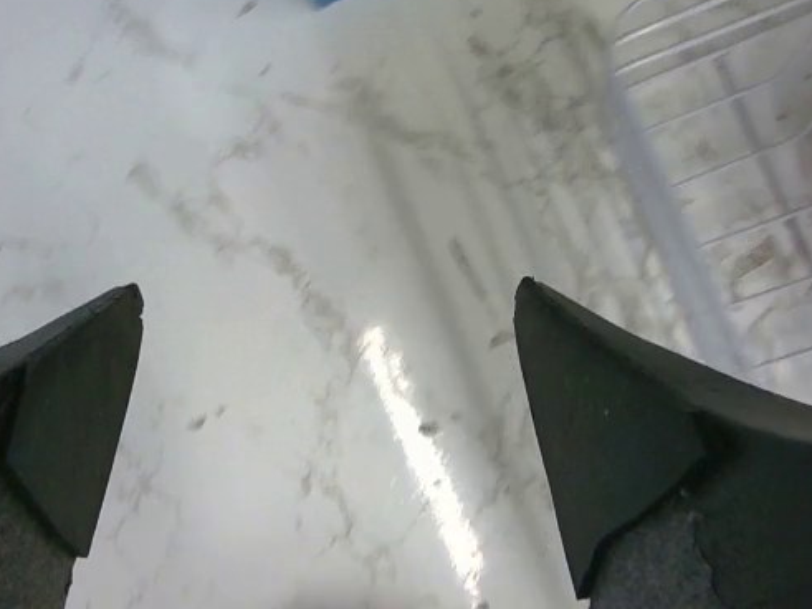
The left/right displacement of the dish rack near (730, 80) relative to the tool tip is 199 mm to the right.
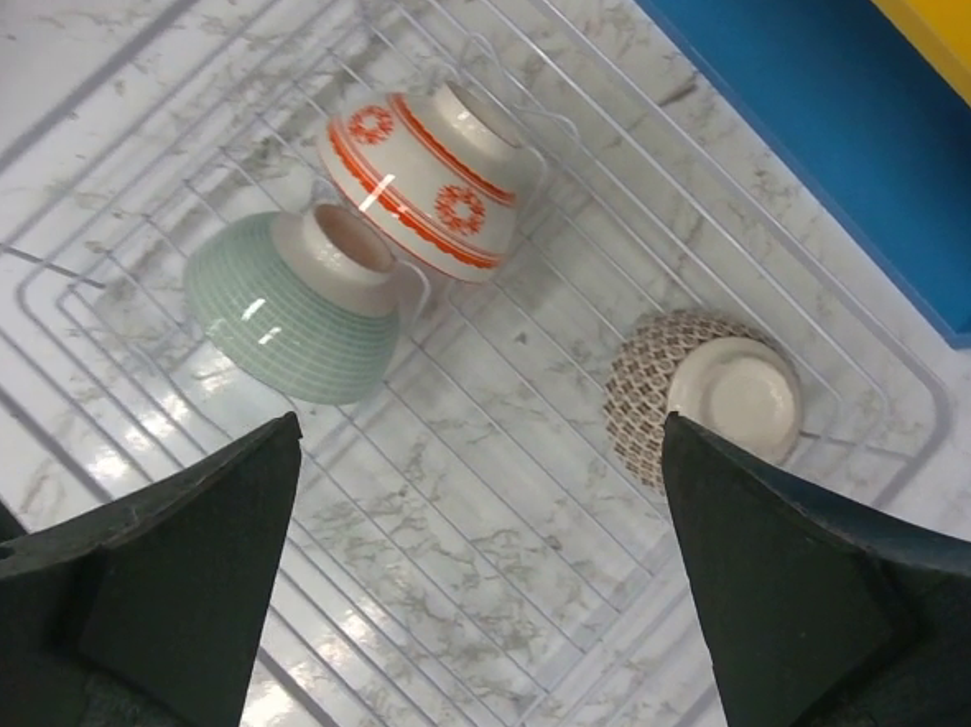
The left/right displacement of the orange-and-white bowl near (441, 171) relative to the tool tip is 17 mm to the left.
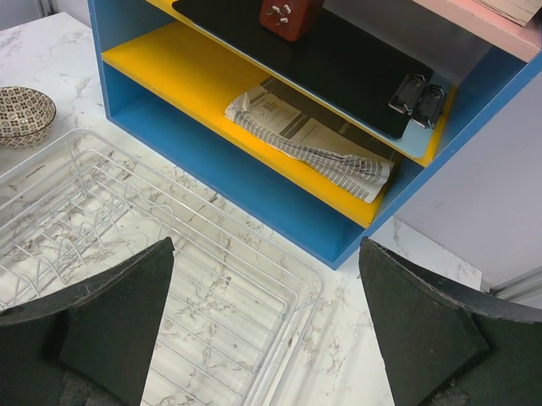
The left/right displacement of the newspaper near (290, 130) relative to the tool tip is 37 mm to the right.
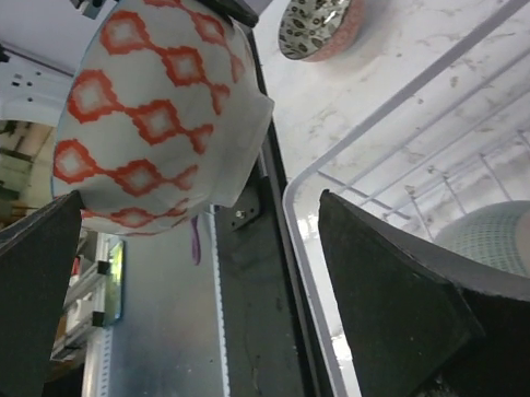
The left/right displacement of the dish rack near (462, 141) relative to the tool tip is 219 mm to the right.
